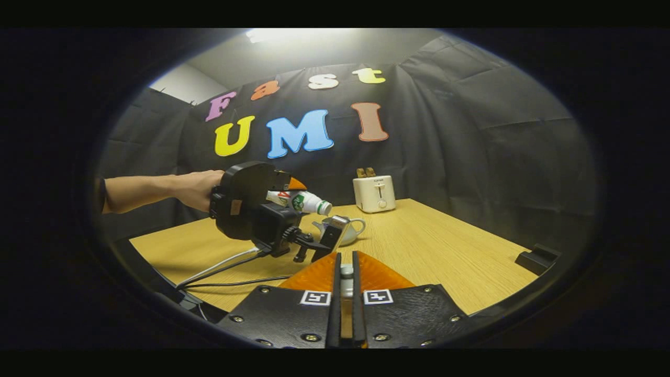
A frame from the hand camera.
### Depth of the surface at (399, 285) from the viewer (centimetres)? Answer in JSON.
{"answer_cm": 7.9}

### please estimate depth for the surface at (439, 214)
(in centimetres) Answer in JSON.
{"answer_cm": 41.6}

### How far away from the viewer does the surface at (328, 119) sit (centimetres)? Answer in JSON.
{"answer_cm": 72.7}

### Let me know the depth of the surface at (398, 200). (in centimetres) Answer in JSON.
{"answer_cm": 73.8}

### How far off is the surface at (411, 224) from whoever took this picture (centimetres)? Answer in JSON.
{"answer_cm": 39.1}

